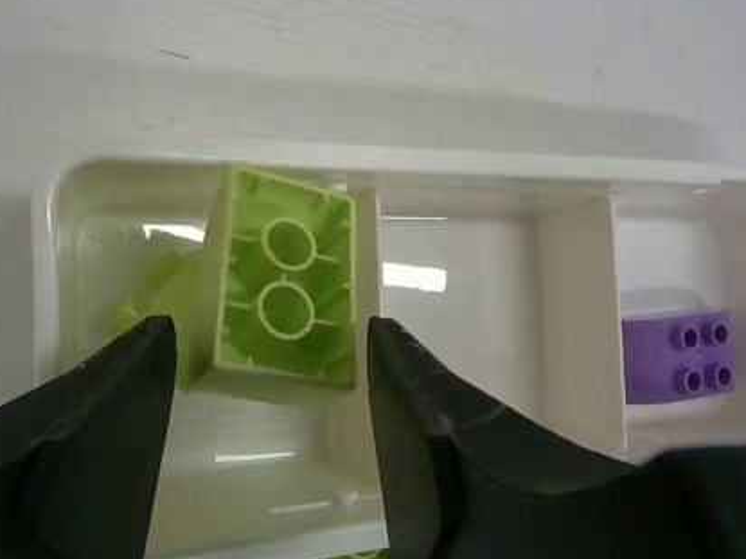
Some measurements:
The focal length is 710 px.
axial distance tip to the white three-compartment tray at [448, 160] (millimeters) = 56
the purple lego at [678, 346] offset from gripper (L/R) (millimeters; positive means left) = -144
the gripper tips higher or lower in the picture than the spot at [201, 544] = higher
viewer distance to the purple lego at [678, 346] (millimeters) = 261
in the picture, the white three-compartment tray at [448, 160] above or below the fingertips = above
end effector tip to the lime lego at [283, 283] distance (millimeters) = 12
